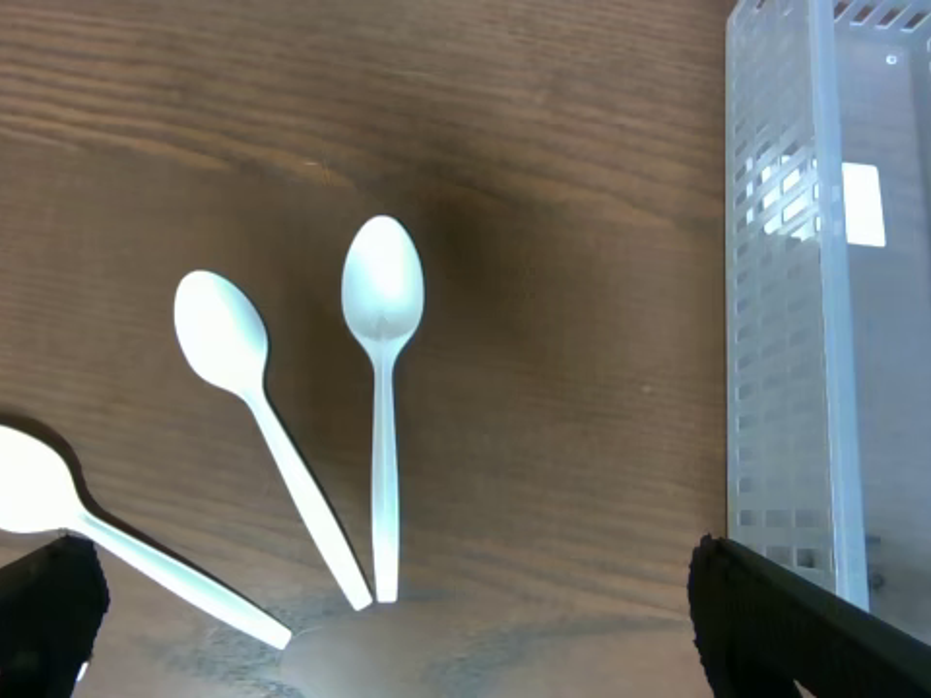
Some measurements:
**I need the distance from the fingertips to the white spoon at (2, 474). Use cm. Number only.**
23.6

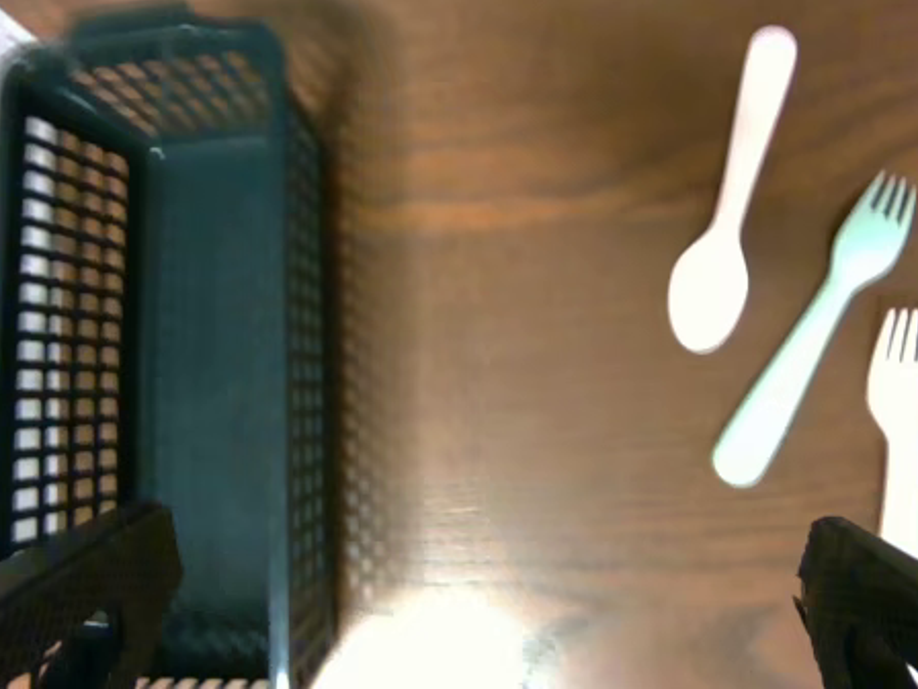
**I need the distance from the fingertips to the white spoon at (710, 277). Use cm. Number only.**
24.0

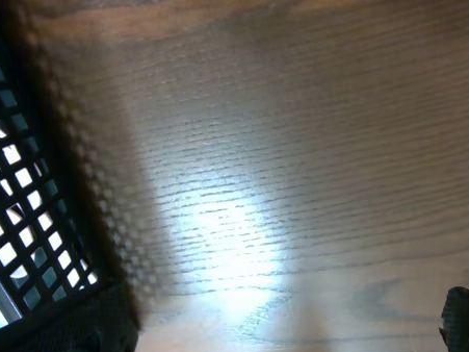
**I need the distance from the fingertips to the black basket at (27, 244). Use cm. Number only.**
13.9

